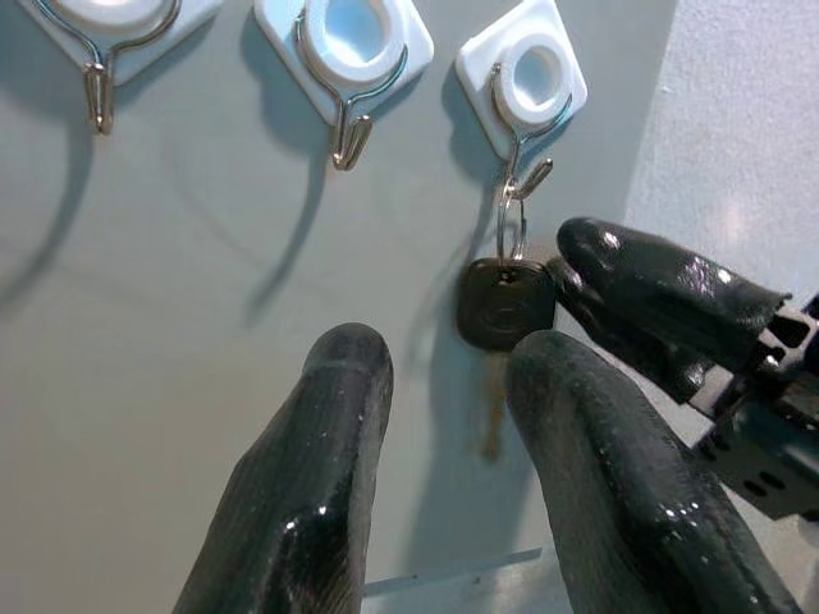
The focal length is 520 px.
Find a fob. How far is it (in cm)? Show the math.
Pixel: (507, 299)
Opposite edges: (458, 305), (554, 305)
Size in the image = 554 - 458 = 96 px
True size ≈ 3.4 cm
Depth = focal length * true size / size in the image = 520 * 3.4 / 96 = 18.4 cm
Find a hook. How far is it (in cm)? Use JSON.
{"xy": [351, 134], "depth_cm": 15.9}
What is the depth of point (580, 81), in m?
0.181
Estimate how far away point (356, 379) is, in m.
0.075
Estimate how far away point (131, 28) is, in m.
0.126
